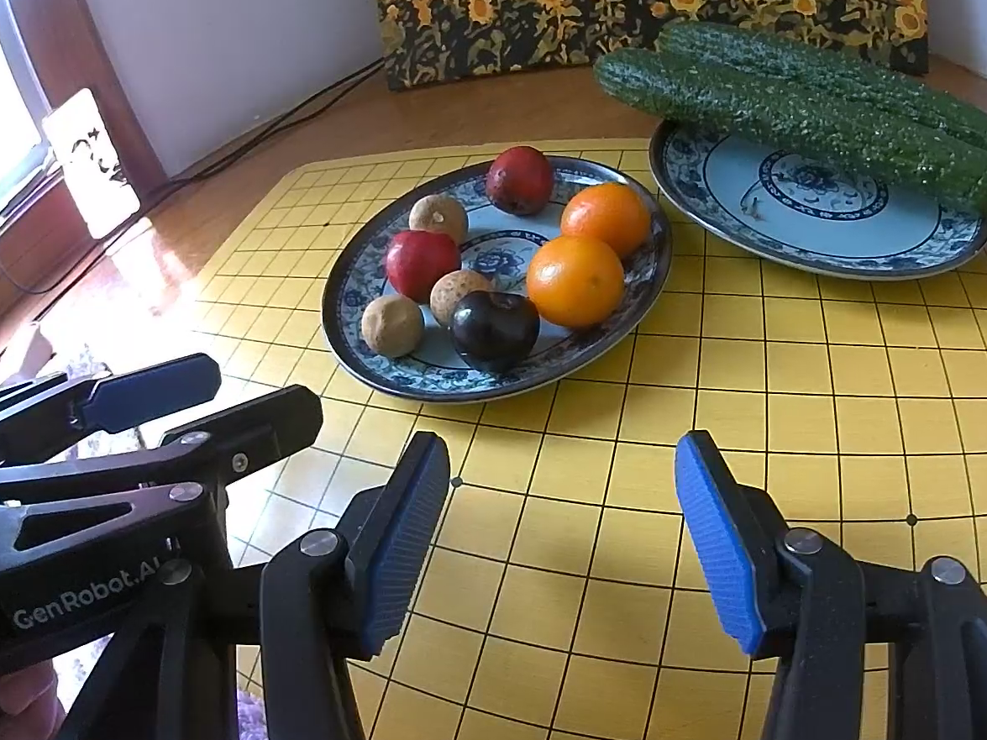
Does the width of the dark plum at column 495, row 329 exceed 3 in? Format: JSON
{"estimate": false}
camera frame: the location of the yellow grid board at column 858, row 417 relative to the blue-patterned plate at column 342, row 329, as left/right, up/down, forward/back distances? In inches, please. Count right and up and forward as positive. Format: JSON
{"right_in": 7.3, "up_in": -1.1, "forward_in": -1.9}
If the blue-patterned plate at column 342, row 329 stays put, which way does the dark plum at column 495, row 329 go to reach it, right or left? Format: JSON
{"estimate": "left"}
